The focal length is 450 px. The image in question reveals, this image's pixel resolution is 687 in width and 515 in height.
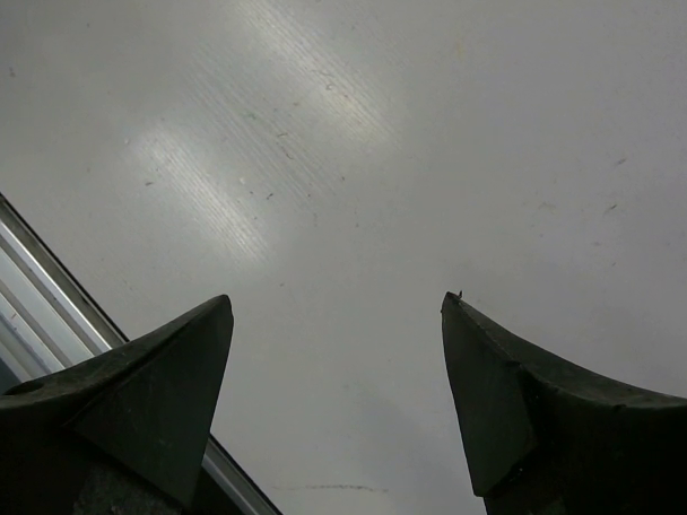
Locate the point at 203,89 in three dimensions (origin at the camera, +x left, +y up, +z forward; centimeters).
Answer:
(11.9, 14.3, 37.7)

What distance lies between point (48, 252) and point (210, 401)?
35.8 centimetres

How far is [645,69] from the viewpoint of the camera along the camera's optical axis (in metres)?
0.333

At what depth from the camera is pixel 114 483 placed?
0.261ft

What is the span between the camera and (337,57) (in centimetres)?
36.2

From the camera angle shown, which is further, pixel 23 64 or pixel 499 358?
pixel 23 64

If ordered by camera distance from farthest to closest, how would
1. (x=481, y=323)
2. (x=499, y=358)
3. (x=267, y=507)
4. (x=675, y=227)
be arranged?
(x=267, y=507)
(x=675, y=227)
(x=481, y=323)
(x=499, y=358)

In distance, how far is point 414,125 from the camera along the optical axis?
0.357 m

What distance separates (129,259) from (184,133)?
12.0 centimetres

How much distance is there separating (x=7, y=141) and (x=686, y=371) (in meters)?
0.608

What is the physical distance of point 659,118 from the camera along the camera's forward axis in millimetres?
334

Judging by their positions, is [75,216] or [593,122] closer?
[593,122]

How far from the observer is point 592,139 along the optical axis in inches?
13.40

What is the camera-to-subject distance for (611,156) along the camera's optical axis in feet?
1.113

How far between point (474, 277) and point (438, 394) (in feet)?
0.331

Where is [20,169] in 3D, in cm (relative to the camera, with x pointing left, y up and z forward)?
(29.2, 7.9, 40.1)

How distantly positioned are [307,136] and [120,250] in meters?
0.194

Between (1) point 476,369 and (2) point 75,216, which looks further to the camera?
(2) point 75,216

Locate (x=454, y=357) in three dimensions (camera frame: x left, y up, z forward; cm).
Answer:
(-3.2, -2.9, 13.0)

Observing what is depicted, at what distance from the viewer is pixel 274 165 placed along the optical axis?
1.223 feet

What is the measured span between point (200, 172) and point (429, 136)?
0.195 metres

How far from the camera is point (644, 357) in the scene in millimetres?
344

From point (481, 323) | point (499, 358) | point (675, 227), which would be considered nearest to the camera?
point (499, 358)
